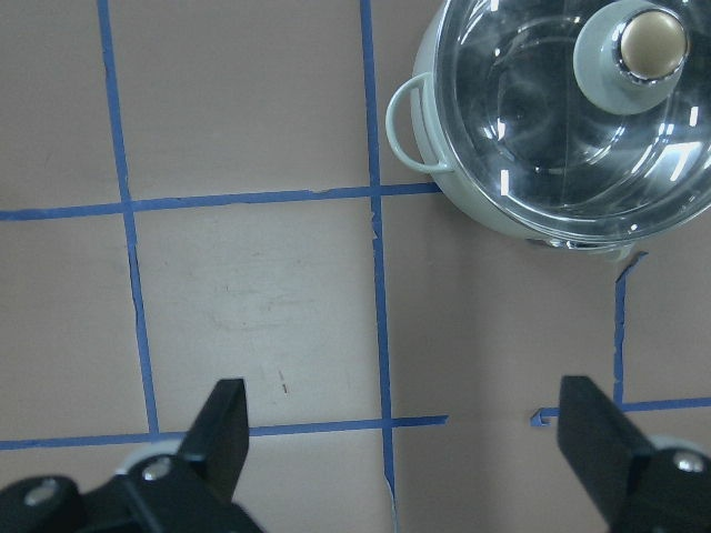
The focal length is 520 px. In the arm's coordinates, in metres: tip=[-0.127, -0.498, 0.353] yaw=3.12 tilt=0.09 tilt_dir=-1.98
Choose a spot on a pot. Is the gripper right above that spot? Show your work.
Pot: at (561, 122)
Going straight down, the gripper lands at: (372, 261)
Gap right in the image ≈ 0.159 m
Gap up in the image ≈ 0.122 m
Image right, in the arm's axes = (cos(yaw), sin(yaw)) = (cos(3.12), sin(3.12)) = (-1.000, 0.022)
Image up, in the arm's axes = (-sin(yaw), cos(yaw)) = (-0.022, -1.000)
Move = gap right × image right + gap up × image up = 0.159 × (-1.000, 0.022) + 0.122 × (-0.022, -1.000) = (-0.162, -0.119) m
Target = tip + move = (-0.127, -0.498) + (-0.162, -0.119) = (-0.289, -0.617) m
Length of the move = √((-0.162)² + (-0.119)²) = 0.201 m
Lined up (within 0.02 m)? 0.201 ≥ 0.02, so no
